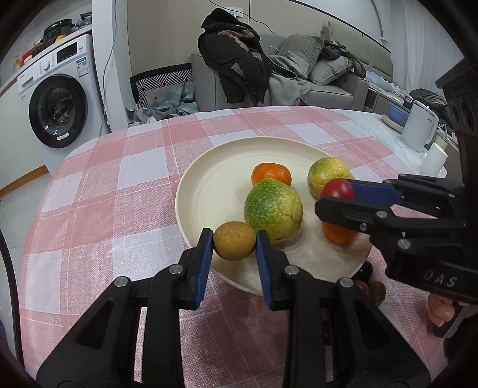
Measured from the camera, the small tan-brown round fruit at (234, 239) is 105 mm away.
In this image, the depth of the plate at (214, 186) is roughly 193 mm.
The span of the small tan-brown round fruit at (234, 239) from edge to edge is 26 mm.
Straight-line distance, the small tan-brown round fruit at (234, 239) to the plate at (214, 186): 95 mm.
